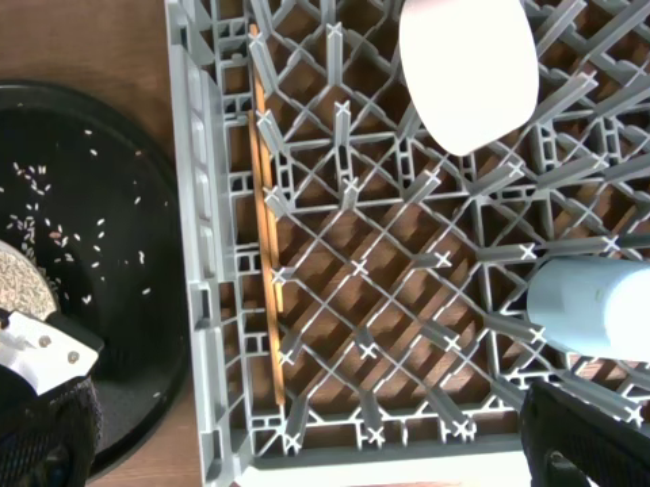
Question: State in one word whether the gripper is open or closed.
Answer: Open

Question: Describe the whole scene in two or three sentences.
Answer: A grey plastic dish rack sits on a brown wooden surface, holding a pair of wooden chopsticks, a light-blue cup and a smooth white item. To its left is a round black dish or tray scattered with small pale grains. Dark gripper fingers show at the lower left and lower right.

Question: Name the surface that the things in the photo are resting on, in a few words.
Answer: A brown wooden tabletop

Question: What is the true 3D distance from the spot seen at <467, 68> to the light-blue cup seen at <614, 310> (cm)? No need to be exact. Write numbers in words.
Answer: seventeen centimetres

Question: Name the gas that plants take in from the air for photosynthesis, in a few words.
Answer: Carbon dioxide

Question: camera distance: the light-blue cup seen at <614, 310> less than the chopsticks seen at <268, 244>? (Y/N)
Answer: Y

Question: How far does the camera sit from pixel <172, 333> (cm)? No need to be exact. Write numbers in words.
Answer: thirty-seven centimetres

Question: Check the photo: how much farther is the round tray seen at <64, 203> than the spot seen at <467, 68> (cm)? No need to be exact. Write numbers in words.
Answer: eleven centimetres

